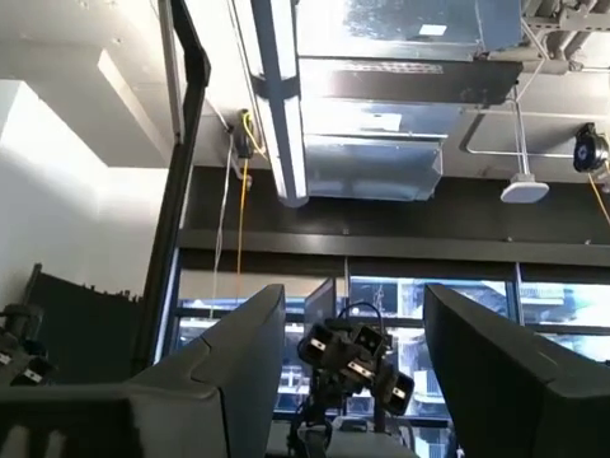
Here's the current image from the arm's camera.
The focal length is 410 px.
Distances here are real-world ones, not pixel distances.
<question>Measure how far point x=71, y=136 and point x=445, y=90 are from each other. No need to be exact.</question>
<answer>3.1 m.</answer>
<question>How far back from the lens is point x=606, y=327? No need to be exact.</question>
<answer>3.7 m.</answer>
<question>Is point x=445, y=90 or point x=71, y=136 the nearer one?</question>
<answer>Point x=445, y=90.</answer>
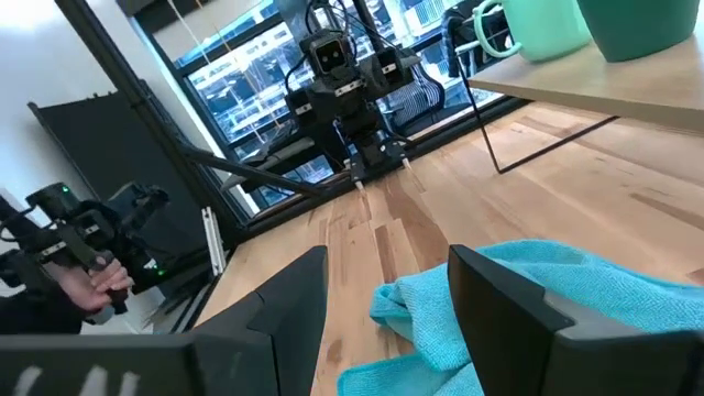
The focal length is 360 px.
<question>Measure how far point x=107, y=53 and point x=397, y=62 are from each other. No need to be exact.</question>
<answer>0.5 m.</answer>
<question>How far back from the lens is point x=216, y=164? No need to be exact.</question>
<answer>0.7 m.</answer>
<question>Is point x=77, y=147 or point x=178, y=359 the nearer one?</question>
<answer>Point x=178, y=359.</answer>
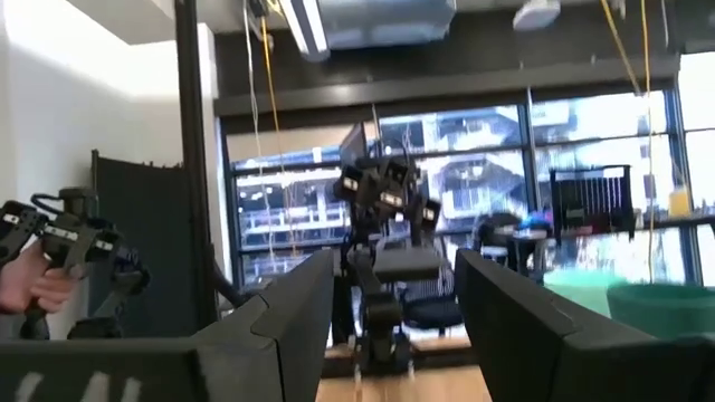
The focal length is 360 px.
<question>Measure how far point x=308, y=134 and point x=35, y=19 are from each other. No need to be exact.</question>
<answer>2.3 m.</answer>
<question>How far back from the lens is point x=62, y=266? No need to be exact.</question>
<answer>0.7 m.</answer>
